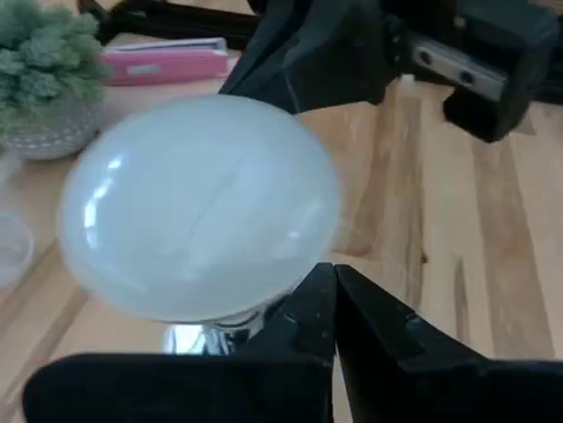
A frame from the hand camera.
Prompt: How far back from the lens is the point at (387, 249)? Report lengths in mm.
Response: ~316 millimeters.

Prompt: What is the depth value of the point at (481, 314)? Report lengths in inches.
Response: ~11.0 inches.

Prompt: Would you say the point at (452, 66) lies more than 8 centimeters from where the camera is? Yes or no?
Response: Yes.

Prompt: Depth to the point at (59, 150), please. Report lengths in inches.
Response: ~14.0 inches.

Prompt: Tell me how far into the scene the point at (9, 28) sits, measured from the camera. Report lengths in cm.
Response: ~28.4 centimeters.

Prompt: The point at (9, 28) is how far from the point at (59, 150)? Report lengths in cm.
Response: ~10.7 centimeters.

